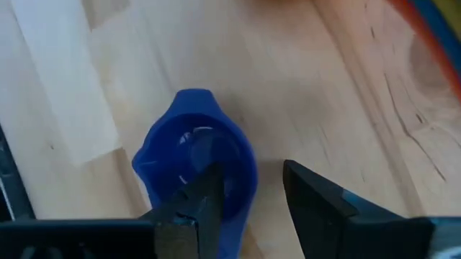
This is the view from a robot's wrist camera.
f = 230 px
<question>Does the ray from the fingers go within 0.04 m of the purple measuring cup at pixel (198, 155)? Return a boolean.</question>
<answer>True</answer>
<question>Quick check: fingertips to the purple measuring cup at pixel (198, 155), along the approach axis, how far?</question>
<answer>0.3 in</answer>
